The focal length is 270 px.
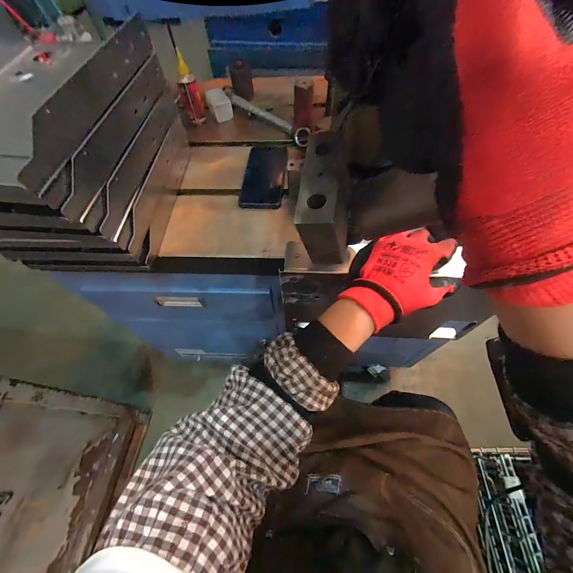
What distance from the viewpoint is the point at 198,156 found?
567 mm

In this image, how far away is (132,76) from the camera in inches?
14.66

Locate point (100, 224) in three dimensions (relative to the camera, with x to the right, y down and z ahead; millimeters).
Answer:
(-231, -77, 338)

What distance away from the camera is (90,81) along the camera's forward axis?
0.312 meters

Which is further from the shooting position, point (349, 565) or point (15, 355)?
point (15, 355)

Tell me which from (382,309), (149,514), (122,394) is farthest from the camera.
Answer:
(122,394)

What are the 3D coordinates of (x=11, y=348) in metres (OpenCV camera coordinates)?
(-1.257, 0.282, 1.244)

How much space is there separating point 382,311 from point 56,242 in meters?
0.456

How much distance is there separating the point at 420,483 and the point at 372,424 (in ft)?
0.384

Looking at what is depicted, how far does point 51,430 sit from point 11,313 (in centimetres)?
100.8

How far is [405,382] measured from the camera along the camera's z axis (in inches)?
41.56

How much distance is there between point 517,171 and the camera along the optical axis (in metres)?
0.080

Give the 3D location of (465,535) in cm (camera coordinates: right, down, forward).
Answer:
(25.0, 34.9, 38.1)

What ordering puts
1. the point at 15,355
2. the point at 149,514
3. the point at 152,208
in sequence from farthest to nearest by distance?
the point at 15,355 → the point at 152,208 → the point at 149,514

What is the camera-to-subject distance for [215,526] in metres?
0.186

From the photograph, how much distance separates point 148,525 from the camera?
0.563 feet

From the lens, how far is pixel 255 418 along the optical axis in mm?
240

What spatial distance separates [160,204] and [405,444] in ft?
1.976

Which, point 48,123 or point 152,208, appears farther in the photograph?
point 152,208

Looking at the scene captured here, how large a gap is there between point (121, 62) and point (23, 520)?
2.989 feet

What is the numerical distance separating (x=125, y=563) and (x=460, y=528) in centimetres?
44.9

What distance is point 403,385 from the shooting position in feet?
3.474

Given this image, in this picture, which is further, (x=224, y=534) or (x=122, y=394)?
(x=122, y=394)
